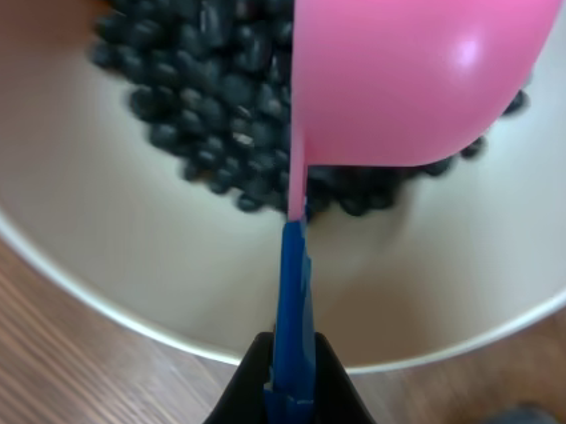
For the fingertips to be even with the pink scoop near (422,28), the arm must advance 0.6 inches.
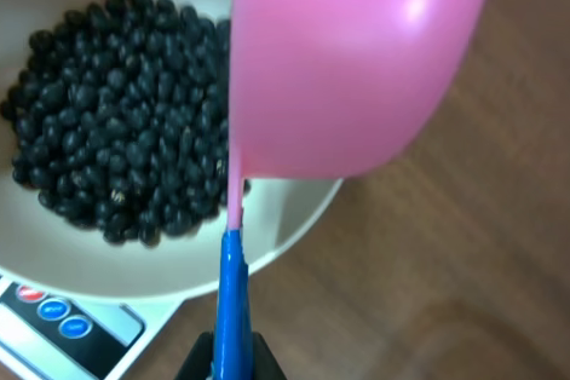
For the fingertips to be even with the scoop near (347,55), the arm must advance 0.5 inches.
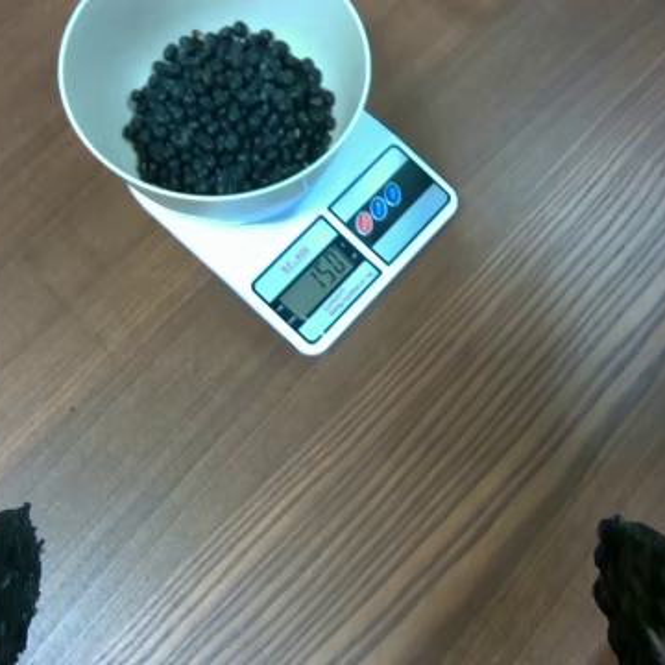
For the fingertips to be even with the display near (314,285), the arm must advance 11.2 inches.
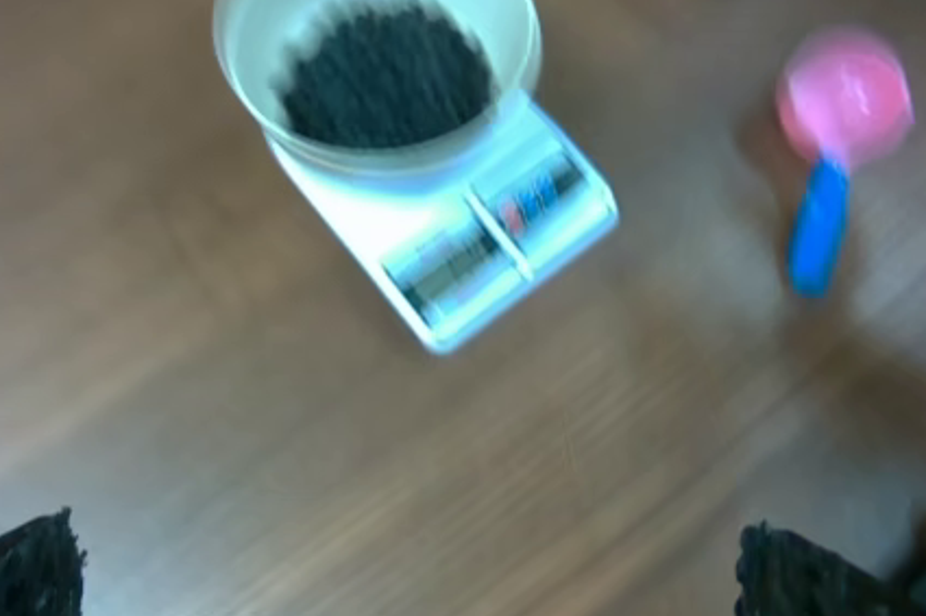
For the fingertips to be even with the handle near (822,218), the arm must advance 13.6 inches.
